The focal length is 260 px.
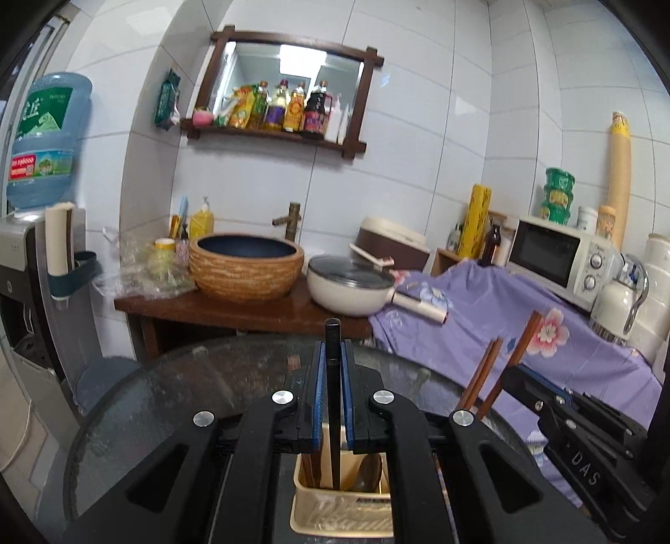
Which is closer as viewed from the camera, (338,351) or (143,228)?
(338,351)

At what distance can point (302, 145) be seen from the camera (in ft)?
3.13

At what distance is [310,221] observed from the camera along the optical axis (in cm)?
107.7

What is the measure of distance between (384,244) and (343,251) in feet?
0.90

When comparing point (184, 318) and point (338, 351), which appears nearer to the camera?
point (338, 351)

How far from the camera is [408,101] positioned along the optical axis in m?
0.96

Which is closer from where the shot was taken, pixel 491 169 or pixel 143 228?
pixel 143 228

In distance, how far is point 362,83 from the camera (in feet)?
2.85

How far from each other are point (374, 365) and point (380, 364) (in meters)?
0.02

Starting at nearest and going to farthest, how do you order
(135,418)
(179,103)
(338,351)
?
1. (338,351)
2. (135,418)
3. (179,103)

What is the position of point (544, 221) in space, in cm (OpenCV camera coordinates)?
(79.5, -22.6, 71.3)

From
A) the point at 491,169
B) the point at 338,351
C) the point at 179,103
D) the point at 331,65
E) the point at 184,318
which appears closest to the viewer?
the point at 338,351

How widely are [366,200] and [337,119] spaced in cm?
38.3

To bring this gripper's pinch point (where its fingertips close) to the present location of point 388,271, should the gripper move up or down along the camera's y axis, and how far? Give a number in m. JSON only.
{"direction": "up", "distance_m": 0.069}

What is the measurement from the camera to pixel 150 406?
30.6cm

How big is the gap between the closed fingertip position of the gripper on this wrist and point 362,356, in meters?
0.50

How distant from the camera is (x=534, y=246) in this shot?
77.5cm

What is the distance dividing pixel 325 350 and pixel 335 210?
1022mm

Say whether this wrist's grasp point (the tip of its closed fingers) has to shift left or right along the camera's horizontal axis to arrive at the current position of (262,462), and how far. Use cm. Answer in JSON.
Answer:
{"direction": "left", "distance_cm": 1.8}

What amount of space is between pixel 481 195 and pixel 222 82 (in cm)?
126.5

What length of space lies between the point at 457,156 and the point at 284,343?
1.21 meters

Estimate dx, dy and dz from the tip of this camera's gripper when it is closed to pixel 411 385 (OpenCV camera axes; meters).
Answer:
(0.169, 0.195, 0.388)

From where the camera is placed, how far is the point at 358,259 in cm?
100.6

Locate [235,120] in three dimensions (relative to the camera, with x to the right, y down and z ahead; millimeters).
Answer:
(-375, -609, 782)

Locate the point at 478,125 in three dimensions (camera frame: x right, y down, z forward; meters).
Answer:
(0.793, -0.860, 1.055)

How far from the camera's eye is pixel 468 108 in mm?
1011

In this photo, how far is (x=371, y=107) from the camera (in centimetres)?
94.6
